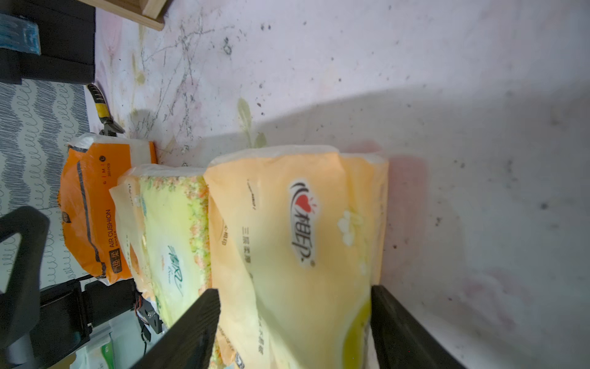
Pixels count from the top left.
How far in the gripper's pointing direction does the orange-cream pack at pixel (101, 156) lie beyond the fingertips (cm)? 15 cm
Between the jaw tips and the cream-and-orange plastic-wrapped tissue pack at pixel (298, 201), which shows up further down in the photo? the jaw tips
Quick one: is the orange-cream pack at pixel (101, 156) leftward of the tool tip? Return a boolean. true
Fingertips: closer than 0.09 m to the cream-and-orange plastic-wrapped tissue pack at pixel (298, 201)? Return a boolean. true
